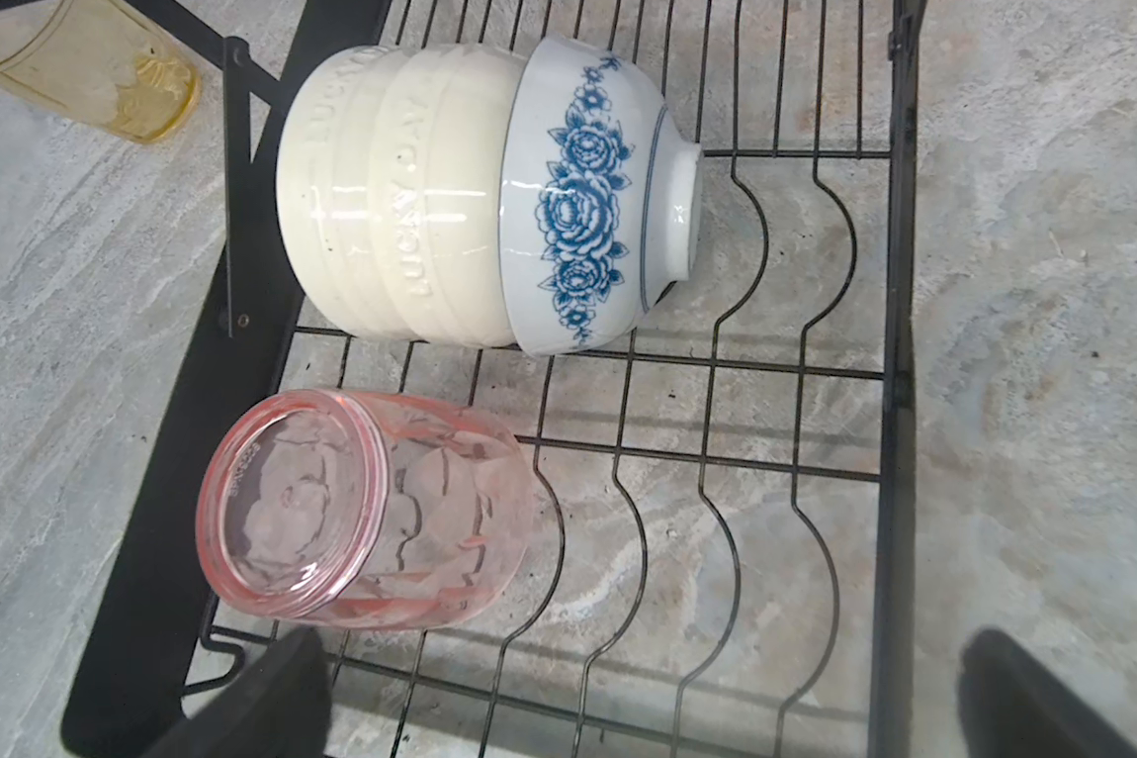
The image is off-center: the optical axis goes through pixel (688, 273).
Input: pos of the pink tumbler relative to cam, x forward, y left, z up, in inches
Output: (7.7, 3.1, -2.3)
